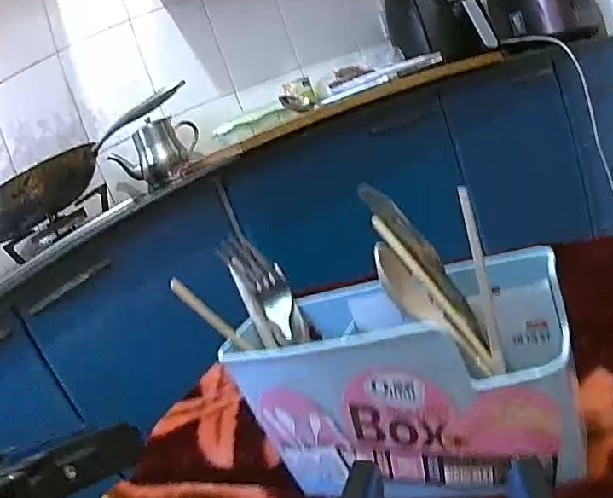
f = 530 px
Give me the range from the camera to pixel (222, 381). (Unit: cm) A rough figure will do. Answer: I'd estimate 53 cm.
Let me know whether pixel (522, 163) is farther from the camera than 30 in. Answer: yes
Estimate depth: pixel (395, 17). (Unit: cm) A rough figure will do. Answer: About 129 cm.
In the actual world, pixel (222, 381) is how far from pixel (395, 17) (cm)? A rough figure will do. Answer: Somewhere around 111 cm.
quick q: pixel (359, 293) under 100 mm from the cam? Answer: no
